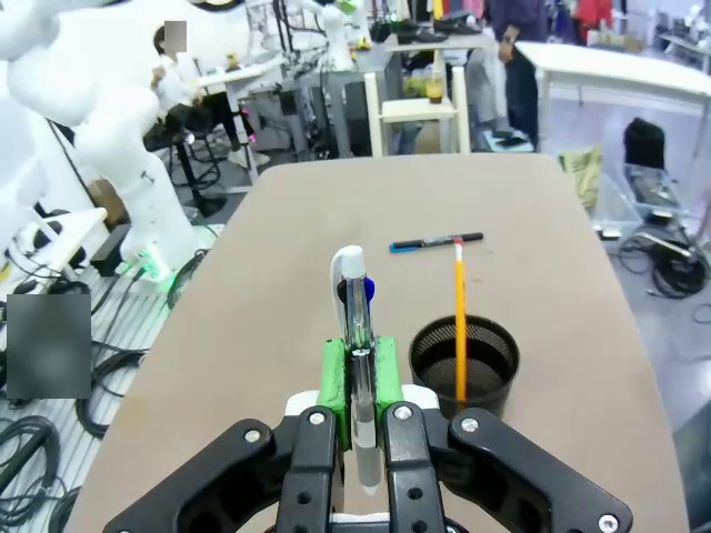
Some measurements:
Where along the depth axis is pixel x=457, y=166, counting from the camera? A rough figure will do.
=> 28 inches.
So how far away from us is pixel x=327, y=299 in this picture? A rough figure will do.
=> 19 inches.
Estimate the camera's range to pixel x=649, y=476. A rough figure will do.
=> 10 inches.
